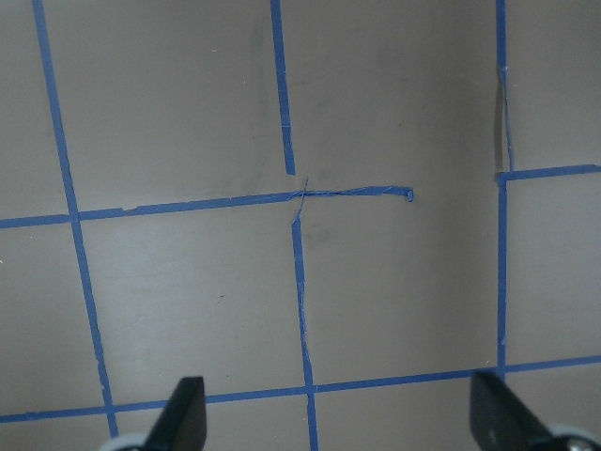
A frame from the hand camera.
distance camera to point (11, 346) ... 511 millimeters
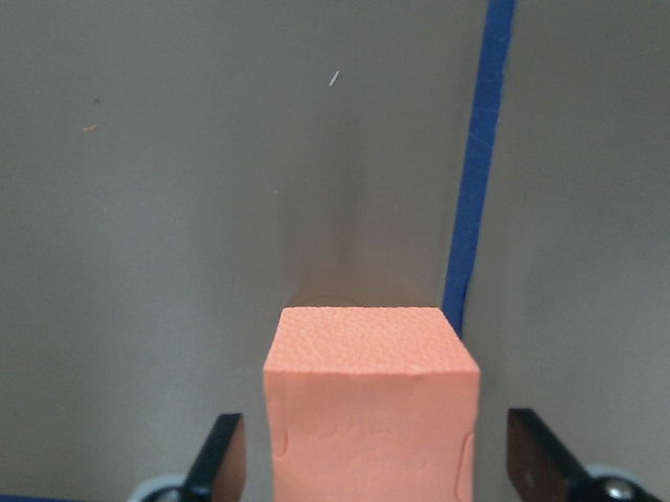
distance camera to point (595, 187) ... 182 millimeters
